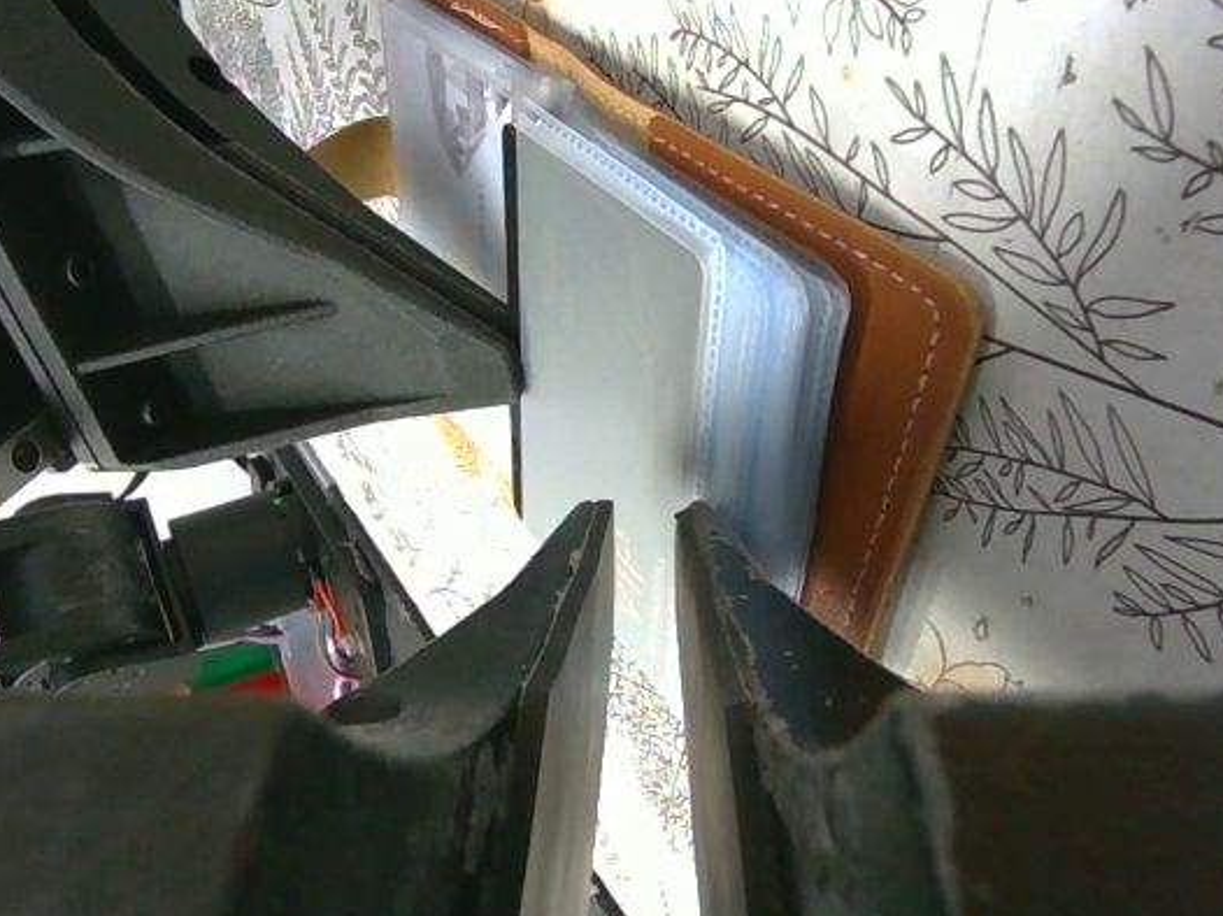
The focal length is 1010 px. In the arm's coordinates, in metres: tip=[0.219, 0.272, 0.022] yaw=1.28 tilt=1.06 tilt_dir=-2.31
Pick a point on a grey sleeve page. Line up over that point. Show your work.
Grey sleeve page: pixel (608, 342)
Where the gripper would land: (747, 483)
Offset right in the picture ≈ -0.021 m
Offset up in the picture ≈ 0.020 m
Picture right, in the arm's axes = (cos(yaw), sin(yaw)) = (cos(1.28), sin(1.28)) = (0.287, 0.958)
Picture up, in the arm's axes = (-sin(yaw), cos(yaw)) = (-0.958, 0.287)
Move = offset right × picture right + offset up × picture up = -0.021 × (0.287, 0.958) + 0.020 × (-0.958, 0.287) = (-0.025, -0.014) m
Goal = tip + move = (0.219, 0.272) + (-0.025, -0.014) = (0.194, 0.258) m
Distance to move = √((-0.025)² + (-0.014)²) = 0.029 m
Already lined up (within 0.02 m)? 0.029 ≥ 0.02, so no
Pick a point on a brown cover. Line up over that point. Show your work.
Brown cover: pixel (887, 389)
Where the gripper would land: (747, 483)
Offset right in the picture ≈ 0.031 m
Offset up in the picture ≈ 0.031 m
Picture right, in the arm's axes = (cos(yaw), sin(yaw)) = (cos(1.28), sin(1.28)) = (0.287, 0.958)
Picture up, in the arm's axes = (-sin(yaw), cos(yaw)) = (-0.958, 0.287)
Move = offset right × picture right + offset up × picture up = 0.031 × (0.287, 0.958) + 0.031 × (-0.958, 0.287) = (-0.021, 0.039) m
Goal = tip + move = (0.219, 0.272) + (-0.021, 0.039) = (0.198, 0.311) m
Distance to move = √((-0.021)² + 0.039²) = 0.044 m
Already lined up (within 0.02 m)? 0.044 ≥ 0.02, so no
